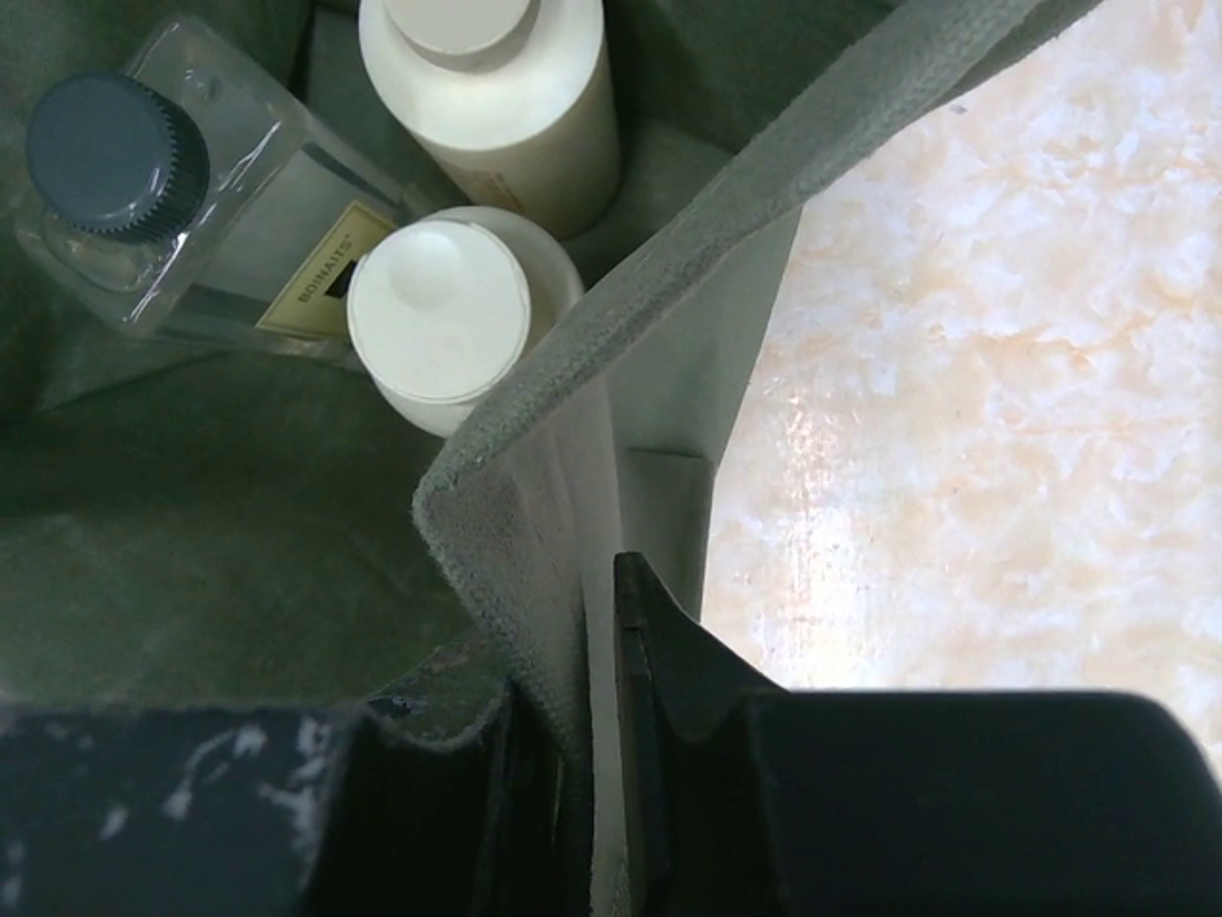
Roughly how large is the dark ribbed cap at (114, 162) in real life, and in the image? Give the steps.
Physical size: about 3.5 cm
Edges: (78, 227), (155, 91)
Size in the image = sqrt((155 - 78)^2 + (227 - 91)^2) = 156 px
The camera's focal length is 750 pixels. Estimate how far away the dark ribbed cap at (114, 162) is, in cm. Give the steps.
Depth = focal length * physical size / size in the image = 750 * 3.5 / 156 = 16.8 cm
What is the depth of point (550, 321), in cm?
19.7
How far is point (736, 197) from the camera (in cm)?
8.1
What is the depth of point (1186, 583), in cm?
33.4
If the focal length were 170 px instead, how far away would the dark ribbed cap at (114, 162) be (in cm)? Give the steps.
Depth = focal length * physical size / size in the image = 170 * 3.5 / 156 = 3.8 cm
